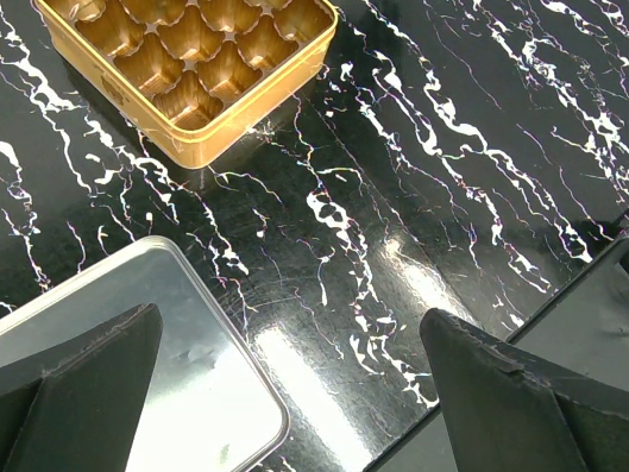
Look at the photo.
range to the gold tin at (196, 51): 16 in
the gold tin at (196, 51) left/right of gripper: Left
